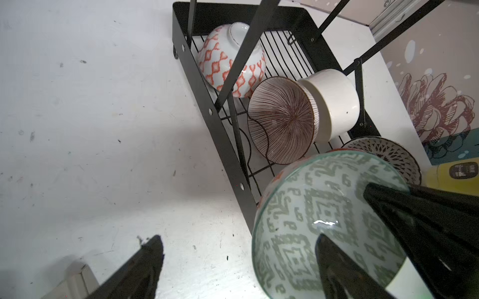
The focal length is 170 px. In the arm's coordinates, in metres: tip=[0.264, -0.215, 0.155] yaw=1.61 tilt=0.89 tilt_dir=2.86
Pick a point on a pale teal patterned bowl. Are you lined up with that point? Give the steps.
Pale teal patterned bowl: pixel (316, 202)
Going straight down, the gripper lands at: (197, 227)
Gap right in the picture ≈ 0.091 m
Gap up in the picture ≈ 0.022 m
Picture right, in the arm's axes = (cos(yaw), sin(yaw)) = (cos(1.61), sin(1.61)) = (-0.039, 0.999)
Picture up, in the arm's axes = (-sin(yaw), cos(yaw)) = (-0.999, -0.039)
Move = gap right × picture right + gap up × picture up = 0.091 × (-0.039, 0.999) + 0.022 × (-0.999, -0.039) = (-0.026, 0.090) m
Goal = tip + move = (0.264, -0.215) + (-0.026, 0.090) = (0.238, -0.125) m
Length of the move = √((-0.026)² + 0.090²) = 0.094 m
Lined up (within 0.02 m)? 0.094 ≥ 0.02, so no
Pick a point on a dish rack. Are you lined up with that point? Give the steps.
Dish rack: pixel (283, 28)
Going straight down, the gripper lands at: (197, 227)
Gap right in the picture ≈ 0.152 m
Gap up in the picture ≈ 0.367 m
Picture right, in the arm's axes = (cos(yaw), sin(yaw)) = (cos(1.61), sin(1.61)) = (-0.039, 0.999)
Picture up, in the arm's axes = (-sin(yaw), cos(yaw)) = (-0.999, -0.039)
Move = gap right × picture right + gap up × picture up = 0.152 × (-0.039, 0.999) + 0.367 × (-0.999, -0.039) = (-0.373, 0.138) m
Goal = tip + move = (0.264, -0.215) + (-0.373, 0.138) = (-0.109, -0.077) m
Length of the move = √((-0.373)² + 0.138²) = 0.398 m
Lined up (within 0.02 m)? 0.398 ≥ 0.02, so no
